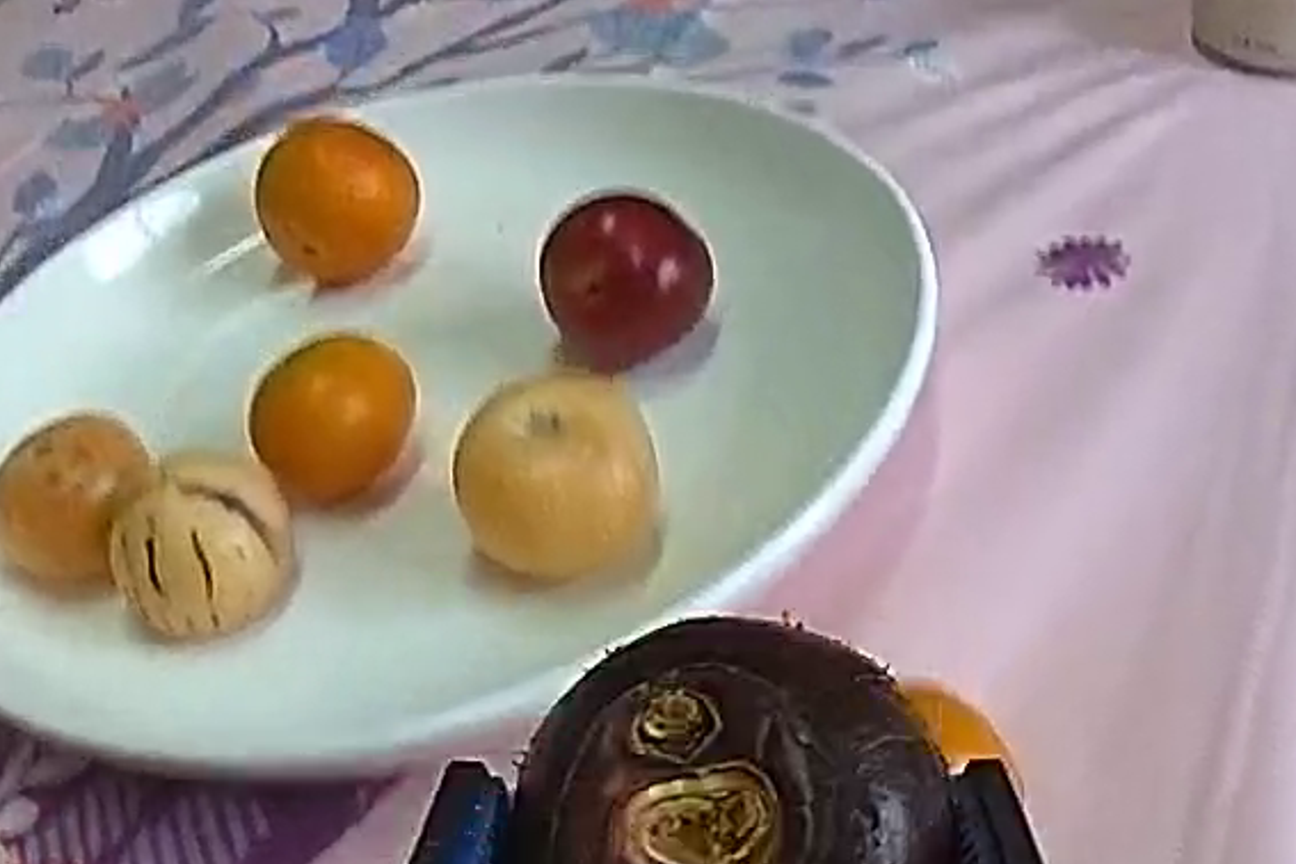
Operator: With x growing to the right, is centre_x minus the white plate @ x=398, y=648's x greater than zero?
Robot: Yes
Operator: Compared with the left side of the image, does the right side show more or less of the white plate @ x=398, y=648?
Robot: Less
